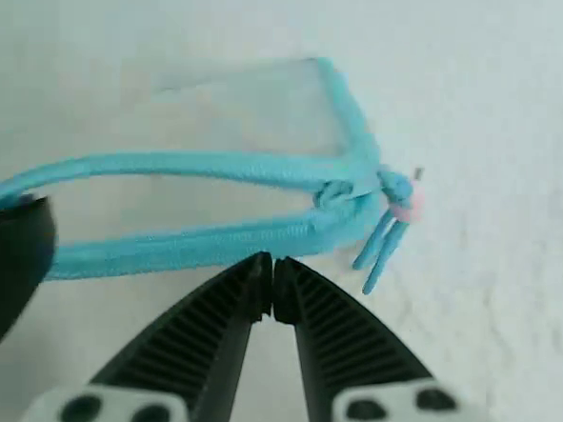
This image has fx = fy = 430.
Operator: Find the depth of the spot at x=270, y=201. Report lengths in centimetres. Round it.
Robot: roughly 31 centimetres
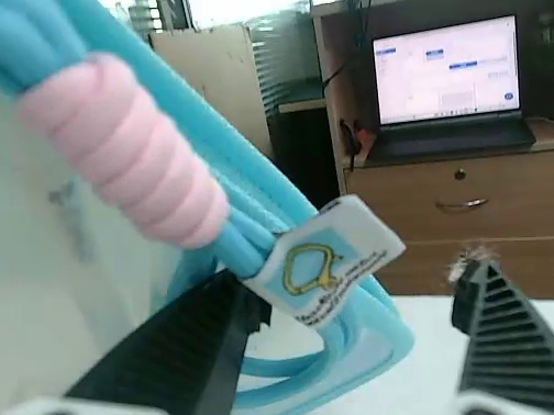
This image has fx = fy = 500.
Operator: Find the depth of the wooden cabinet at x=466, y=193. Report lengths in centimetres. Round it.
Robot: roughly 100 centimetres
